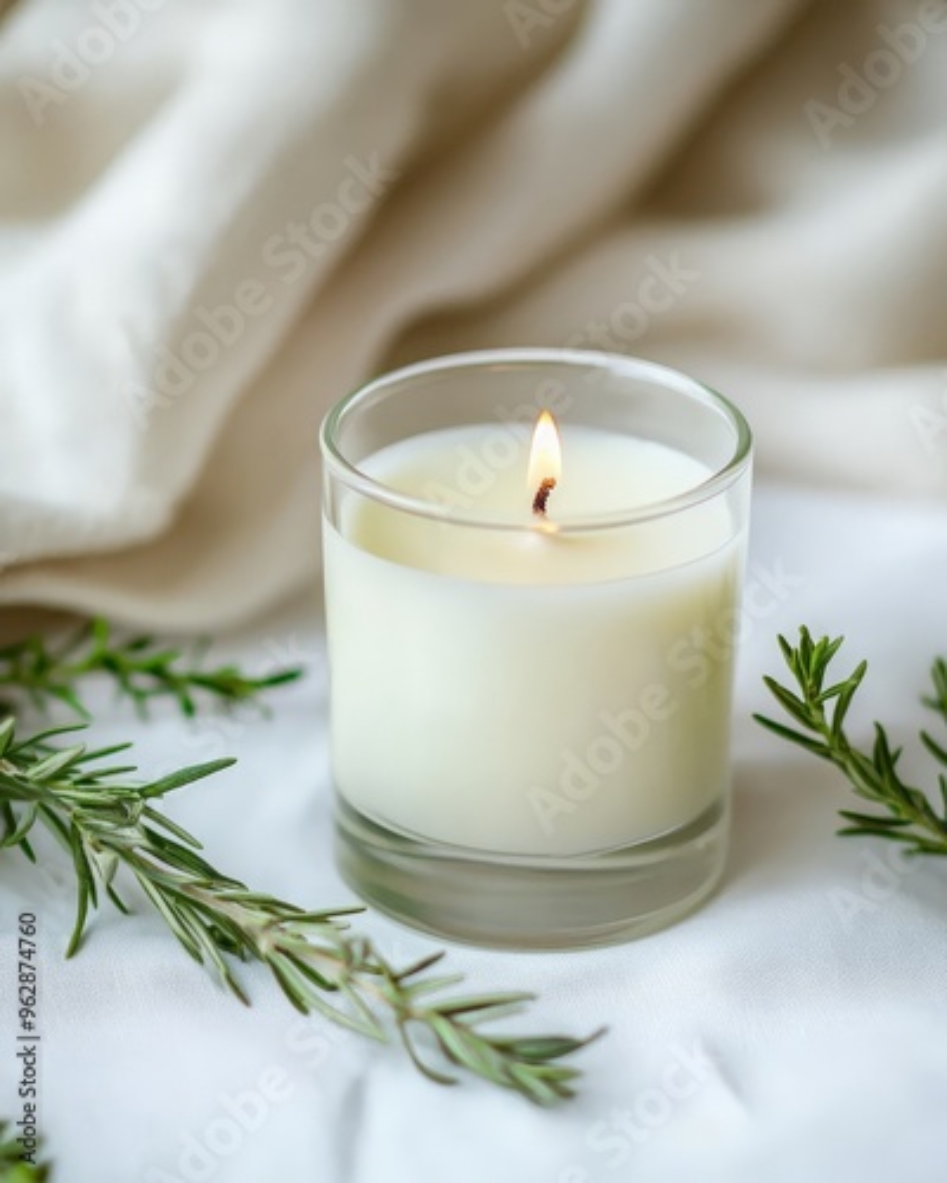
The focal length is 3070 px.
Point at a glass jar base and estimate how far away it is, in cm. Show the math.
Pixel: (531, 883)
Opposite edges: (342, 874), (716, 883)
Span in pixels = √((716 − 342)² + (883 − 874)²) = 374 px
Physical span ≈ 6.8 cm
Distance from the camera = focal length × physical span ÷ span in pixels = 3070 × 6.8 ÷ 374 = 55.8 cm
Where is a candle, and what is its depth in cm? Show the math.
Pixel: (533, 640)
Opposite edges: (514, 909), (538, 398)
Span in pixels = √((538 − 514)² + (909 − 398)²) = 512 px
Physical span ≈ 9.1 cm
Distance from the camera = focal length × physical span ÷ span in pixels = 3070 × 9.1 ÷ 512 = 54.6 cm
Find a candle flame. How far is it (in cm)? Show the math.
Pixel: (545, 453)
Opposite edges: (533, 493), (548, 412)
Span in pixels = √((548 − 533)² + (493 − 412)²) = 82 px
Physical span ≈ 1.5 cm
Distance from the camera = focal length × physical span ÷ span in pixels = 3070 × 1.5 ÷ 82 = 56.2 cm
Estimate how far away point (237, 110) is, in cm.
65.3
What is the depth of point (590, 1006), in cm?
54.4
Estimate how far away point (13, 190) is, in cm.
67.3
